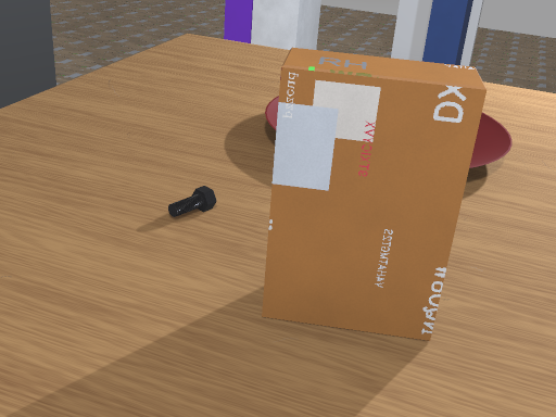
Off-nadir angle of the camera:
63 deg
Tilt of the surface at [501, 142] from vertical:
61 deg
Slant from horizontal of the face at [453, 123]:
90 deg
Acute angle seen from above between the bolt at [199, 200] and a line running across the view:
47 deg
